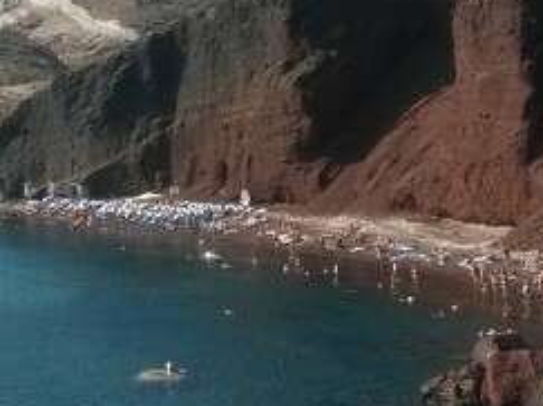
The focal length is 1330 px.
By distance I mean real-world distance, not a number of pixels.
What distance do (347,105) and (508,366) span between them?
4022 centimetres

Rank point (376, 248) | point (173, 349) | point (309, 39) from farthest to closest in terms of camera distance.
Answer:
point (309, 39), point (376, 248), point (173, 349)

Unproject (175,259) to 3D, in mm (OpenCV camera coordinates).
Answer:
(-4520, 2680, 63139)

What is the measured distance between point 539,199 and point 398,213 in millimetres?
8679

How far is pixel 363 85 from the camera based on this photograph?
73.4 metres

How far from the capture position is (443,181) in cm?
6634

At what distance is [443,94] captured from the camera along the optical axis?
6972 cm

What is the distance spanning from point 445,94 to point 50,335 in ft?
99.6

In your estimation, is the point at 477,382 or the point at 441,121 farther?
the point at 441,121

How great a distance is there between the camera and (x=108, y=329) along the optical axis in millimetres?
47022

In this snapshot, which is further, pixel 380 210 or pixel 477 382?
pixel 380 210

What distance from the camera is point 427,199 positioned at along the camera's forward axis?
219ft

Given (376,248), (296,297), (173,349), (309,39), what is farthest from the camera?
(309,39)

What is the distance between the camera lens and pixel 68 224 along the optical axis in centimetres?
7855

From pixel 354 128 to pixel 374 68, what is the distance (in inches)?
134

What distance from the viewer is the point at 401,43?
73.1m

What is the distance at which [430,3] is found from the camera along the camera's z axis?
72.5 m

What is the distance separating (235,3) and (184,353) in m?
39.9

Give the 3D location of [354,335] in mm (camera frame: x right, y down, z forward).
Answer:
(2585, 4295, 45143)

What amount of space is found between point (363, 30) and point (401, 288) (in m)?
23.6

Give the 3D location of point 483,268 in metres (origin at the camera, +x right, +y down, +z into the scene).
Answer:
(8.29, 2.55, 55.98)

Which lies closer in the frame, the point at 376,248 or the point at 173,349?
the point at 173,349

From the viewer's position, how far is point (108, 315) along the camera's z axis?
49.5 meters
